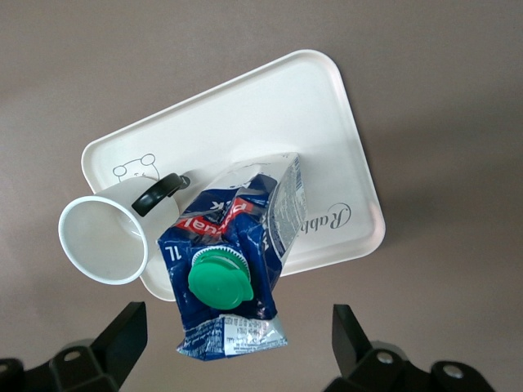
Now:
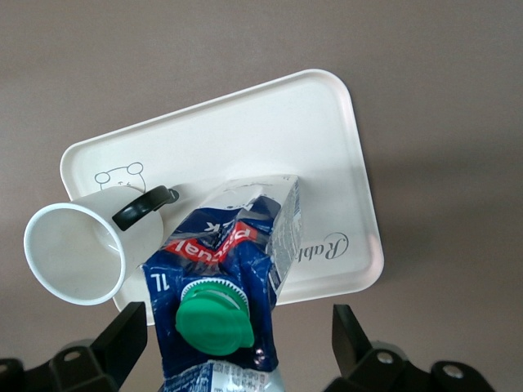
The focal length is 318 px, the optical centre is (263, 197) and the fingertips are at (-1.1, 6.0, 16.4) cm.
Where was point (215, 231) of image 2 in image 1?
[219, 208]
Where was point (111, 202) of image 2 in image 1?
[129, 192]
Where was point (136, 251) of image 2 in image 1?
[156, 233]
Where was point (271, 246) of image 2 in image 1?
[274, 219]
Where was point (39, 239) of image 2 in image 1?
[71, 230]
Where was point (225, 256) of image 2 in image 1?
[226, 227]
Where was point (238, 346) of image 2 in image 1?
[241, 300]
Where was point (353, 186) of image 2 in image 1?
[350, 158]
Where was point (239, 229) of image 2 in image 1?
[237, 203]
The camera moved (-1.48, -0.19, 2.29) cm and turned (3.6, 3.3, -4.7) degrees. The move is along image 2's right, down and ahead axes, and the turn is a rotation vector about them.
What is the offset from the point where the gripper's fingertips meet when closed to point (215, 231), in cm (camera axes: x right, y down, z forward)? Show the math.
In image 1: (219, 208)
Lens distortion: small
Without the rotation = (219, 208) rotated by (-3.6, -3.3, 4.7) degrees = (198, 224)
Shift in x = 198 − 215 = -17 px
Pixels from centre = 198 − 263 = -65 px
Depth = (focal length × move right − pixels from centre × move ahead) / shift = (318 × (-1.48) − (-65) × 2.29) / (-17) = (-470.64 − (-148.85)) / (-17) = -321.79 / (-17) = 18.9 cm
Right of the camera = (x − centre x) × depth / focal length = (215 − 263) × 18.9 / 318 = -2.9 cm
Down from the camera = (y − centre y) × depth / focal length = (231 − 197) × 18.9 / 318 = 2.0 cm
From the fingertips = (right, down, depth) − fingertips = (-2.9, 2.0, 18.9) − (-1.1, 6.0, 16.4) = (-1.8, -4.0, 2.5) cm
Between the fingers? no
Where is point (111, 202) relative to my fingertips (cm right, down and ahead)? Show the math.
In image 1: (129, 192)
Lens distortion: small
Without the rotation = (129, 192) rotated by (-3.6, -3.3, 4.7) degrees = (107, 200)
Shift in x = 107 − 111 = -4 px, too small to triangulate
Depth ≈ 28.9 cm
Right of the camera ≈ -14.0 cm
Down from the camera ≈ 0.5 cm
From the fingertips = (right, down, depth) − fingertips = (-14.0, 0.5, 28.9) − (-1.1, 6.0, 16.4) = (-12.9, -5.5, 12.5) cm
Between the fingers? no
